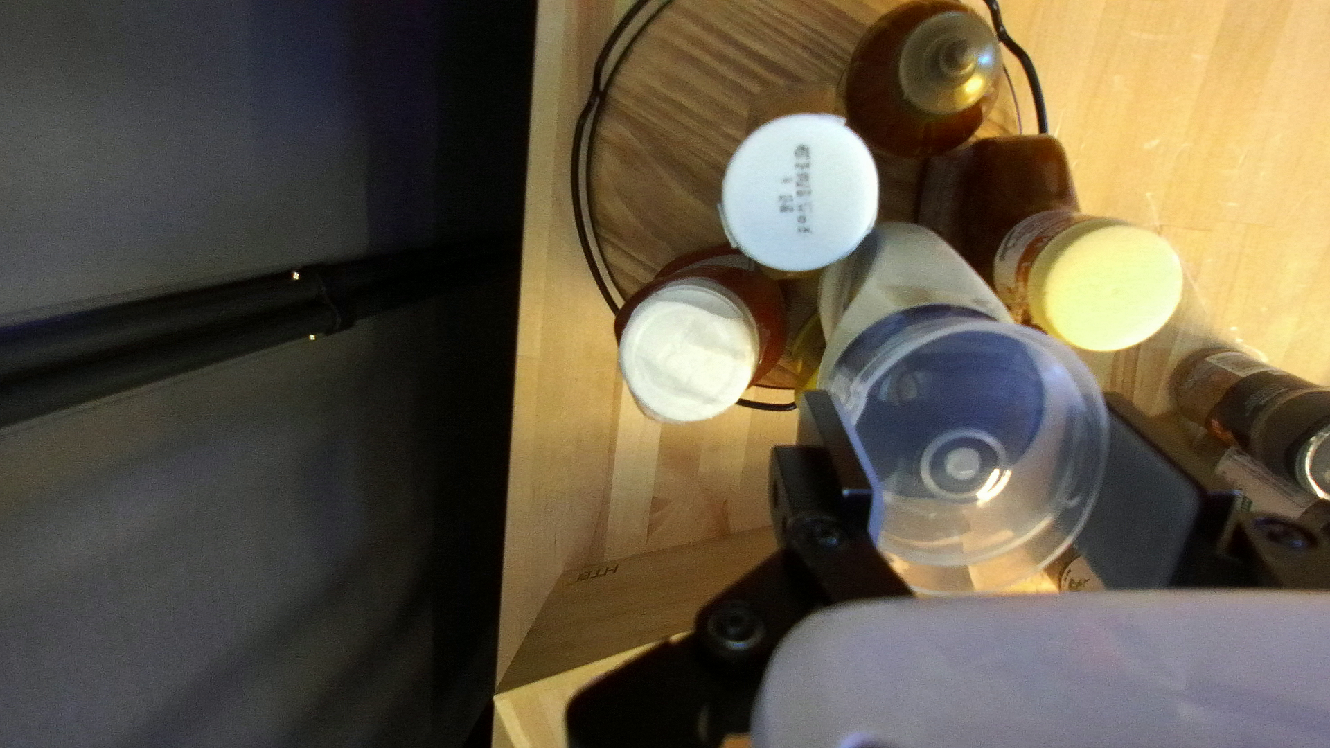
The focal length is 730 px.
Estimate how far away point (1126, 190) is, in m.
0.391
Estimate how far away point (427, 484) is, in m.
0.705
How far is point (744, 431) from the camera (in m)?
0.467
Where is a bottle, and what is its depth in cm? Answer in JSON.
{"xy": [1258, 406], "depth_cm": 34.3}
